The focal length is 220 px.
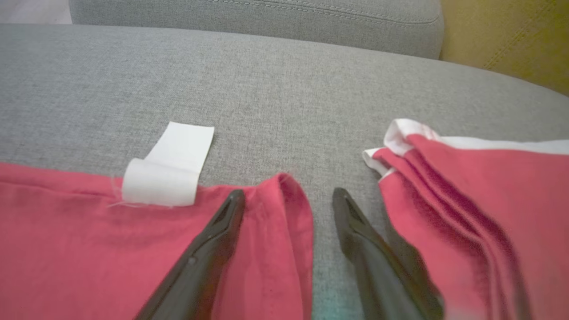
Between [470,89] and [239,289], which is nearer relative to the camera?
[239,289]

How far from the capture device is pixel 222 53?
15.9cm

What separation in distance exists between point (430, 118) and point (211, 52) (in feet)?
0.522

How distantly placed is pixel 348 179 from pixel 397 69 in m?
0.125

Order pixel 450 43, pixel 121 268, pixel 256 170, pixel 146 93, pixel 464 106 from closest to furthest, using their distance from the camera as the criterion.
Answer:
1. pixel 121 268
2. pixel 256 170
3. pixel 146 93
4. pixel 464 106
5. pixel 450 43

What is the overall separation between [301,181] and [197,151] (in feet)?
0.177

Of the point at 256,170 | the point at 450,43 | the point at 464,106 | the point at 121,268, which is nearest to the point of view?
the point at 121,268

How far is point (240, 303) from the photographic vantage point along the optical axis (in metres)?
0.075

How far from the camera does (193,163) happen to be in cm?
10.5

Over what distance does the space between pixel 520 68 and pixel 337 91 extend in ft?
1.005

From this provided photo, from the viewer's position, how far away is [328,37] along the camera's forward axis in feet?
0.917

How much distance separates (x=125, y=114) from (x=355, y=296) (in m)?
0.146

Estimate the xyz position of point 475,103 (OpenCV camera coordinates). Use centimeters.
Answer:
(14.6, -5.7, 16.2)

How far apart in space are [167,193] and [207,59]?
11.0 centimetres

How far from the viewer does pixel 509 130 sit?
150mm

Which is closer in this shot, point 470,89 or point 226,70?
point 226,70

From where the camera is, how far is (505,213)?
65 mm

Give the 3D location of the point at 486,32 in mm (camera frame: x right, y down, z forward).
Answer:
(268, -193, 274)

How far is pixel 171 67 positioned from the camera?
0.469 feet

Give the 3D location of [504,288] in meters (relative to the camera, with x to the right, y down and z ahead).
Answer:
(0.056, 0.028, 0.053)

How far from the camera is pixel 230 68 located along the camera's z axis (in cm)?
14.8

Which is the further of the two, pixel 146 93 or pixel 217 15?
pixel 217 15

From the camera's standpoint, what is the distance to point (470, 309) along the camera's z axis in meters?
0.055
